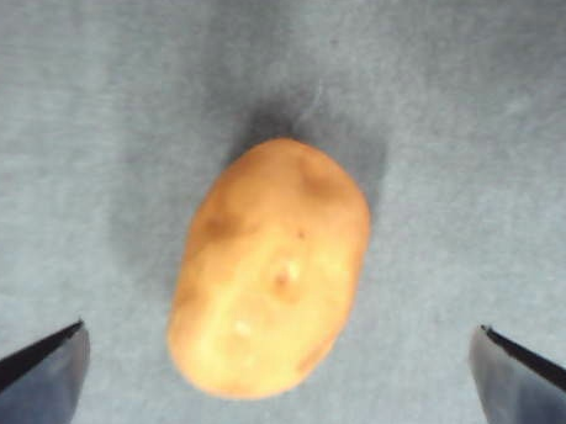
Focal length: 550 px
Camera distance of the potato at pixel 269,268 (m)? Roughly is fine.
In this image, the depth of the potato at pixel 269,268 is roughly 0.18 m.
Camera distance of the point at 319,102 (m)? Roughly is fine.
In this image, the depth of the point at 319,102 is roughly 0.22 m.
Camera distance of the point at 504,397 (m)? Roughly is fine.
In this image, the depth of the point at 504,397 is roughly 0.12 m.
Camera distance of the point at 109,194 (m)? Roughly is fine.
In this image, the depth of the point at 109,194 is roughly 0.22 m.
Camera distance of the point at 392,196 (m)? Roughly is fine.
In this image, the depth of the point at 392,196 is roughly 0.23 m.
